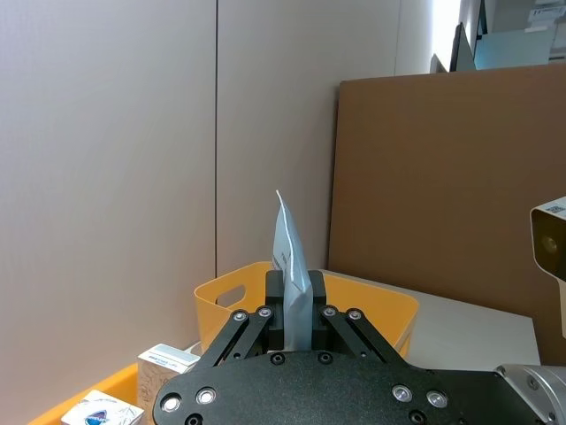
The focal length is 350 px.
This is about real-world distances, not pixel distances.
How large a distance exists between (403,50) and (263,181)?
40.38 inches

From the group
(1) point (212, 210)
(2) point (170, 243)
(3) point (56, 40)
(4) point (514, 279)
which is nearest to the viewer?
(3) point (56, 40)

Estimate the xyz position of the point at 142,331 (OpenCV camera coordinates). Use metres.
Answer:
(-0.200, 0.168, 0.495)

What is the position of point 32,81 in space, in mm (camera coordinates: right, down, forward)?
(-246, -130, 339)

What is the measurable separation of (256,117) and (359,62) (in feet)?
1.72

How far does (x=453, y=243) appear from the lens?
2.654 feet

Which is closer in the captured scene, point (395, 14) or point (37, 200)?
point (37, 200)

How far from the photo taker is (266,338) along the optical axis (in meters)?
0.15

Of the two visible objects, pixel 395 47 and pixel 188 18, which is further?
pixel 395 47

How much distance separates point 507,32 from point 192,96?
2785mm

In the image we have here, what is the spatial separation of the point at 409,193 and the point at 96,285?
69.8 centimetres

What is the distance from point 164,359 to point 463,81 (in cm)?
78.7

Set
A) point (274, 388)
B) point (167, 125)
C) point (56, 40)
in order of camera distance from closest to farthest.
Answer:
point (274, 388) → point (56, 40) → point (167, 125)

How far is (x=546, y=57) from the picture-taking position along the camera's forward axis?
2.30m

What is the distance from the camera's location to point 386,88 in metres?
0.85

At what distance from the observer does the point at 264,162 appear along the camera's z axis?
0.69 meters

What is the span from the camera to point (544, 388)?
0.20m

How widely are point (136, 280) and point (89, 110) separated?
0.739 feet

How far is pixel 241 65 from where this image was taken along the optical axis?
597 millimetres

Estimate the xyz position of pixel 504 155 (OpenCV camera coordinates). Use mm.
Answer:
(472, -124, 733)

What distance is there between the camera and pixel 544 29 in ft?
7.53

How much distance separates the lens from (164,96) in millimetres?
474
